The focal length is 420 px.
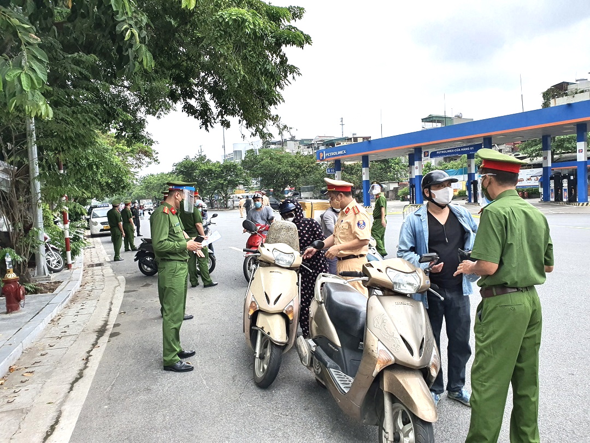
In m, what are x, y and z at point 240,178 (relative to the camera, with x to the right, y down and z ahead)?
(-6.94, -5.49, 52.72)

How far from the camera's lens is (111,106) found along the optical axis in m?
8.24

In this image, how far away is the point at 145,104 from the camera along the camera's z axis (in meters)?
10.6

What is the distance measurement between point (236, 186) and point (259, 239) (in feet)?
150

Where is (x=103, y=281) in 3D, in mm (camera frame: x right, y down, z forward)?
(-4292, 1353, 9352)

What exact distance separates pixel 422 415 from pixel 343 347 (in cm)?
96

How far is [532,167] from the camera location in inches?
1561

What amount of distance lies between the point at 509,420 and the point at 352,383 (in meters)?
1.29

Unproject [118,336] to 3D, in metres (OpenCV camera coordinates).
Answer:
(-2.29, 1.49, 5.40)

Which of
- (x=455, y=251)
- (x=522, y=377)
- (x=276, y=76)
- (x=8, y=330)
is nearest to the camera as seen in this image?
(x=522, y=377)

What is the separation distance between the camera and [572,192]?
1061 inches

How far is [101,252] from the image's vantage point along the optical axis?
15.3 m

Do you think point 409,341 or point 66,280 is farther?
point 66,280

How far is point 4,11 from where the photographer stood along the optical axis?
289 cm

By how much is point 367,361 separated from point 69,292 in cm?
687

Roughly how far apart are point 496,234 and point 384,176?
57.3 m

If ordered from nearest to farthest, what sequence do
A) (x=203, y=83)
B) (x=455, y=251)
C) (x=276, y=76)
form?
(x=455, y=251)
(x=276, y=76)
(x=203, y=83)

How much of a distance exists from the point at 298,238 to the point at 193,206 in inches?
46.8

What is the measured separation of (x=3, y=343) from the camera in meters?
4.79

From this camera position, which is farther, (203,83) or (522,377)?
(203,83)

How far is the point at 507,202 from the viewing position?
2398 millimetres

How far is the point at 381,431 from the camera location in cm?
246

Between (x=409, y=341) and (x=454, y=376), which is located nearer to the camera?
(x=409, y=341)
